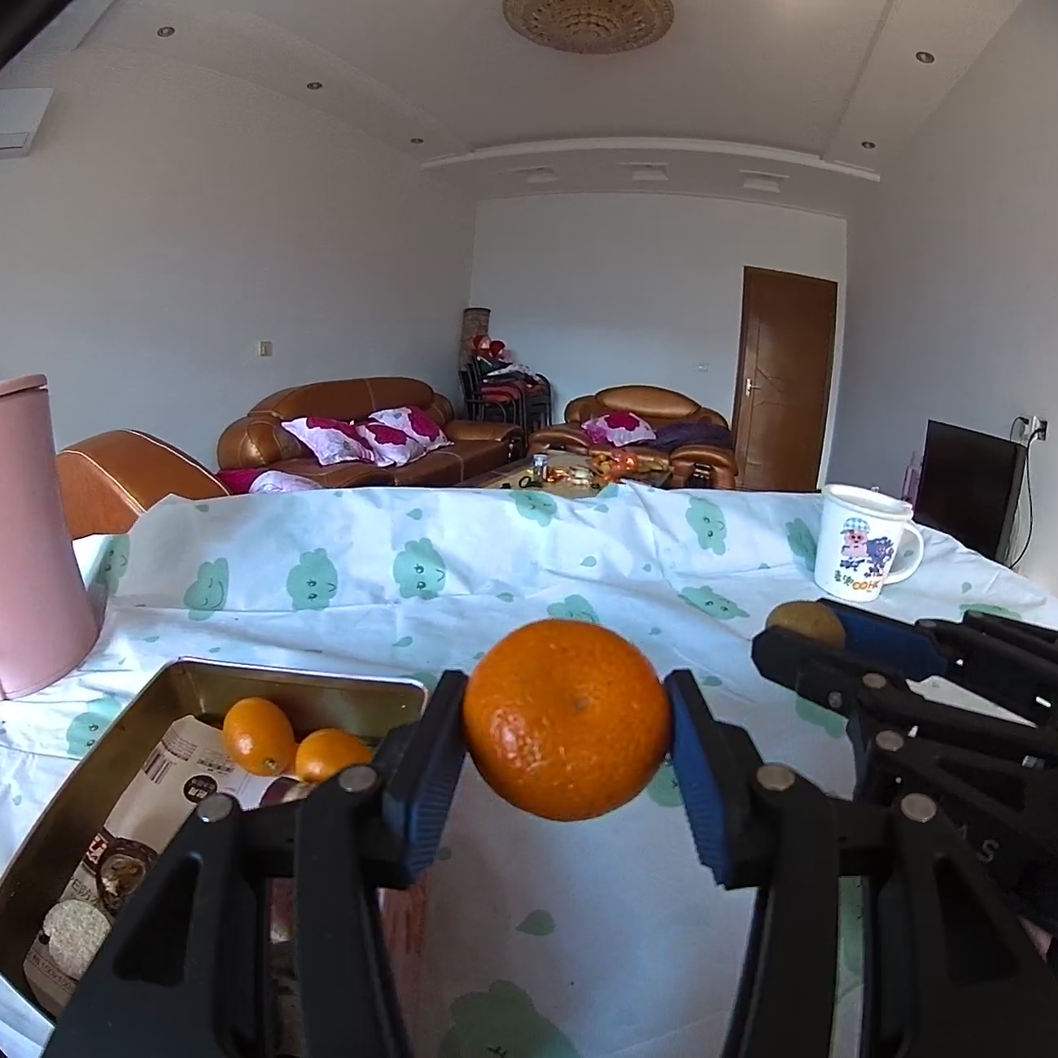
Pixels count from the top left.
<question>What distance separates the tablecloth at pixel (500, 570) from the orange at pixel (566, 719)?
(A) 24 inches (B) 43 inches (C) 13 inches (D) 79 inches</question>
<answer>C</answer>
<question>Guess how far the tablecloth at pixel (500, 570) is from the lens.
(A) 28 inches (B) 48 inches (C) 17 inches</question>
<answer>C</answer>
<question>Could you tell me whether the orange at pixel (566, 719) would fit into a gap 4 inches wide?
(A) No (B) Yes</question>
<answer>B</answer>
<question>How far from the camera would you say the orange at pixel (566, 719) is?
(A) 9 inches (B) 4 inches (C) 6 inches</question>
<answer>B</answer>
